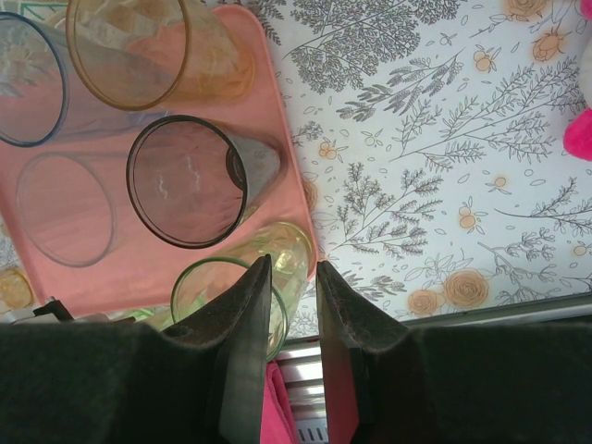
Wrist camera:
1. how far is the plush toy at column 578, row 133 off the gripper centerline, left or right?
20.5 cm to the right
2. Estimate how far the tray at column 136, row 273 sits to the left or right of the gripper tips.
18.8 cm to the left
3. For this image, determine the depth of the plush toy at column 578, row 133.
26.1 cm
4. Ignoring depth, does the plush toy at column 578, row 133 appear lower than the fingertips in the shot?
no
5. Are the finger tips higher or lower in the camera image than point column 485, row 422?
higher
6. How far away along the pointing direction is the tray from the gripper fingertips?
14.4 cm
